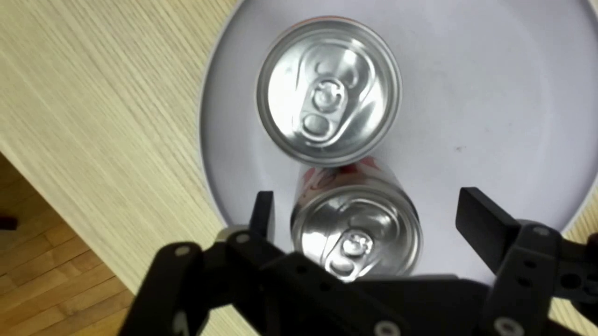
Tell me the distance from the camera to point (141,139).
approx. 9.4 inches

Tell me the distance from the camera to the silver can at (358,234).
approx. 5.8 inches

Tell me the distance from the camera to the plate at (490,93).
approx. 8.7 inches

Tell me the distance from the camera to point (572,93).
approx. 8.5 inches

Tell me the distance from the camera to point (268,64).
approx. 4.9 inches

